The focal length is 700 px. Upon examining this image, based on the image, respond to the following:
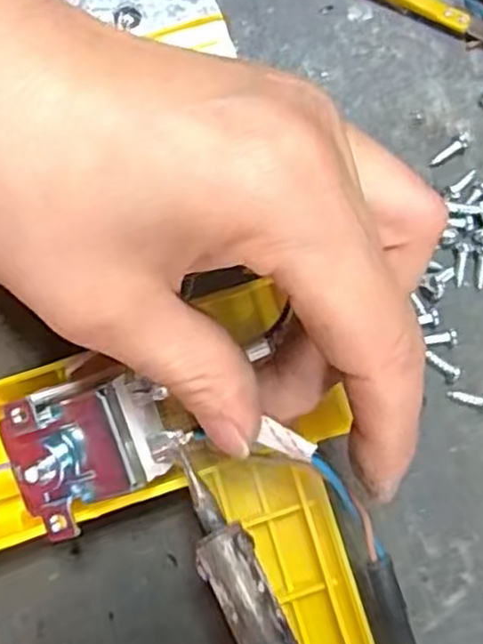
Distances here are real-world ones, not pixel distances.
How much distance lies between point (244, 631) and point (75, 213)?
10.3 centimetres

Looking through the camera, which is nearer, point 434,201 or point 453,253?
point 434,201

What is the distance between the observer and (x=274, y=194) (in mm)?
118

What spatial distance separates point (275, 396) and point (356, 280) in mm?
52

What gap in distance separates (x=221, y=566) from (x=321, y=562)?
4.5 cm

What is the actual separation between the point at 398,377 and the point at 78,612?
5.39 inches

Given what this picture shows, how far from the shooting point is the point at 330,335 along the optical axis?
0.440 feet

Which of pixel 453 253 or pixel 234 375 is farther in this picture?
pixel 453 253

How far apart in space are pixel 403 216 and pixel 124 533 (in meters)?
0.128

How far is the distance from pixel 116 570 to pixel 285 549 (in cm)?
5.3

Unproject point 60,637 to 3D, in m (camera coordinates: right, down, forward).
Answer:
(-0.053, 0.089, 0.223)

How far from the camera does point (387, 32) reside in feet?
0.749

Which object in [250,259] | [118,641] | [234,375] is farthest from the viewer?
[118,641]

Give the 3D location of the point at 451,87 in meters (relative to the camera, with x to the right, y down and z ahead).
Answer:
(0.072, -0.081, 0.229)

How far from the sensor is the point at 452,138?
0.227 m

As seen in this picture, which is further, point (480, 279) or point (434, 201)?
point (480, 279)

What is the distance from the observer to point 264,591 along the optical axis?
0.565 ft

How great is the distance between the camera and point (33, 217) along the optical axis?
127 mm

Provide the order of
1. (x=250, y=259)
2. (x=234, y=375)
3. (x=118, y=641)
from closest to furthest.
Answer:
1. (x=250, y=259)
2. (x=234, y=375)
3. (x=118, y=641)

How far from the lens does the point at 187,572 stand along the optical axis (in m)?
0.223

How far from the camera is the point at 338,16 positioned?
0.747 feet

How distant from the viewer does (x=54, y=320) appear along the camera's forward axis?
0.143 metres

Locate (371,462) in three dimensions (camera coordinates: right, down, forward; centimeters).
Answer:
(2.7, 2.9, 15.4)
